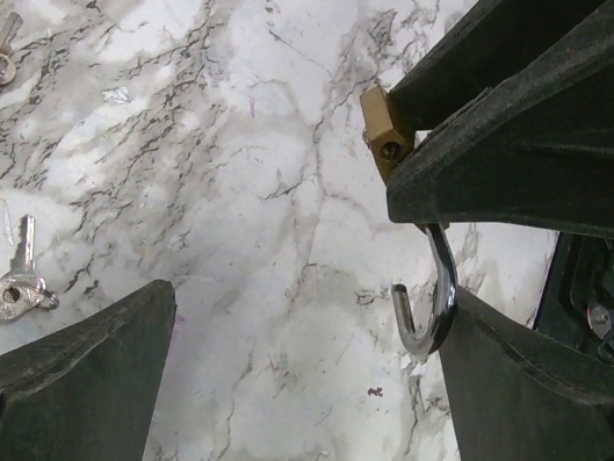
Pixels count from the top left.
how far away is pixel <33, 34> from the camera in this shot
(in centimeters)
The camera is 20.6 centimeters from pixel <33, 34>.
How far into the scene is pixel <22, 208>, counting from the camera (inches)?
Maybe 7.4 inches.
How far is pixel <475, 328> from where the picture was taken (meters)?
About 0.105 meters from the camera.
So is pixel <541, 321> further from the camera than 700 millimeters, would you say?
No
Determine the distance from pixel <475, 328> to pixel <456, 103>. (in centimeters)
It's about 7.3 centimeters.
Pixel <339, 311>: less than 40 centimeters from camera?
Yes
